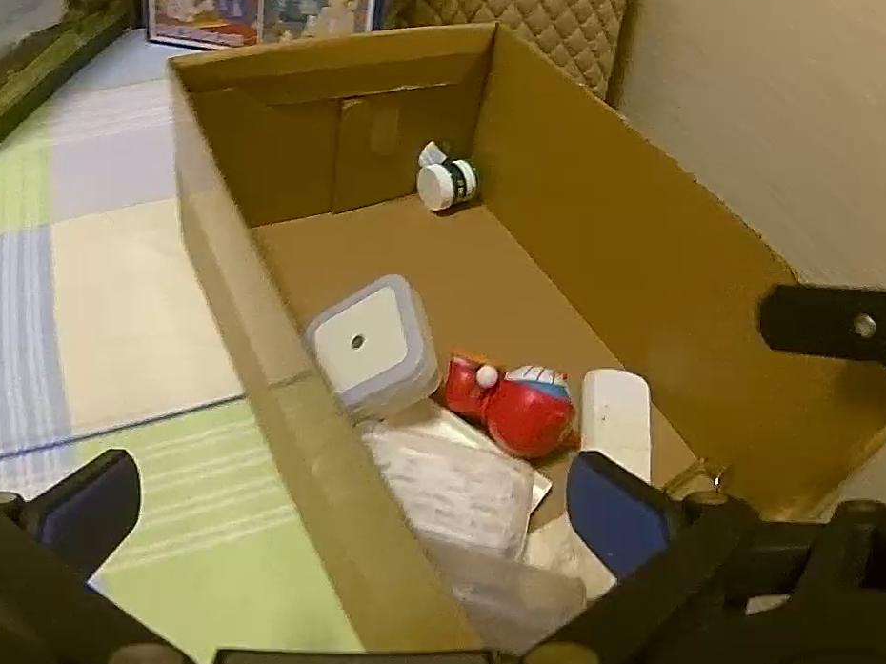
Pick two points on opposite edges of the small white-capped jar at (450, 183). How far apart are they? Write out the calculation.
True size ≈ 4.3 cm
Edge pixels: (416, 191), (478, 178)
Size in pixels = √((478 − 416)² + (191 − 178)²) = 63 px
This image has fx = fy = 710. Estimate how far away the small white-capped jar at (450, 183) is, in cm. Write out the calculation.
Distance = focal length × true size / size in pixels = 710 × 4.3 / 63 = 48.5 cm
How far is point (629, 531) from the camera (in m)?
0.107
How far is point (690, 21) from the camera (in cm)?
80.0
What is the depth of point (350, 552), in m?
0.241
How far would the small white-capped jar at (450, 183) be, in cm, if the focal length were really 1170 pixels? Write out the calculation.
Distance = focal length × true size / size in pixels = 1170 × 4.3 / 63 = 79.9 cm
